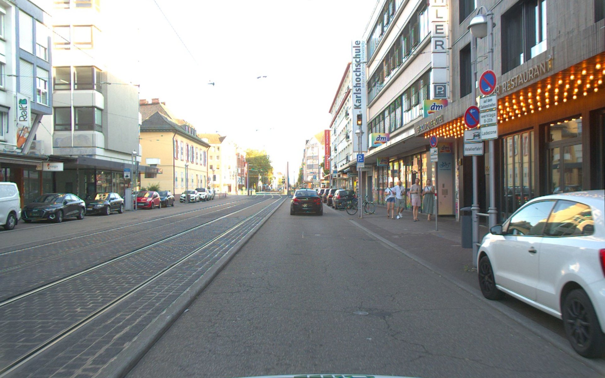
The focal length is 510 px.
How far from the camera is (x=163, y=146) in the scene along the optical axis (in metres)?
66.8

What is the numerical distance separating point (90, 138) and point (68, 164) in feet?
27.8

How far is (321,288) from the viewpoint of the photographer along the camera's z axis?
7732 millimetres

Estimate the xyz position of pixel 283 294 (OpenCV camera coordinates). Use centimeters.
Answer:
(-36, 151, 745)

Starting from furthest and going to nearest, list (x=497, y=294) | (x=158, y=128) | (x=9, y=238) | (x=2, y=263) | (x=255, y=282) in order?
(x=158, y=128)
(x=9, y=238)
(x=2, y=263)
(x=255, y=282)
(x=497, y=294)

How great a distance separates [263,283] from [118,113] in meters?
42.3

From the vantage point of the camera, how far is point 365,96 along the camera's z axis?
4717cm

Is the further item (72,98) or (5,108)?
(72,98)

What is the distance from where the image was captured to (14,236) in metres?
18.7

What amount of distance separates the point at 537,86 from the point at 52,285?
10.1 meters

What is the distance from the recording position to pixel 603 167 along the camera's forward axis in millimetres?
11534

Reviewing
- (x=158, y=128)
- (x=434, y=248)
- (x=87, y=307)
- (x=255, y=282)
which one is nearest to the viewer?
(x=87, y=307)

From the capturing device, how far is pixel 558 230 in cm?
528

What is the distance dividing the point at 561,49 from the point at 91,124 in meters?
45.4

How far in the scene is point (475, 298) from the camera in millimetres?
7235

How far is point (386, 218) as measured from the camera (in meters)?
24.9

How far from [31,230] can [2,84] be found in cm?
1197

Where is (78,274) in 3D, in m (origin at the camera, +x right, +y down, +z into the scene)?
(-4.04, 1.49, 8.97)

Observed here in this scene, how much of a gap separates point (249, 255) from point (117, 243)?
187 inches

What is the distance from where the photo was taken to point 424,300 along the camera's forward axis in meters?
7.06

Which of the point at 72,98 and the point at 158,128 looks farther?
the point at 158,128

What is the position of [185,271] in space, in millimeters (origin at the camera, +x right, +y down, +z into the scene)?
(-2157, 1440, 9012)

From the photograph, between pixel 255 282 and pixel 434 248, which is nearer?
pixel 255 282
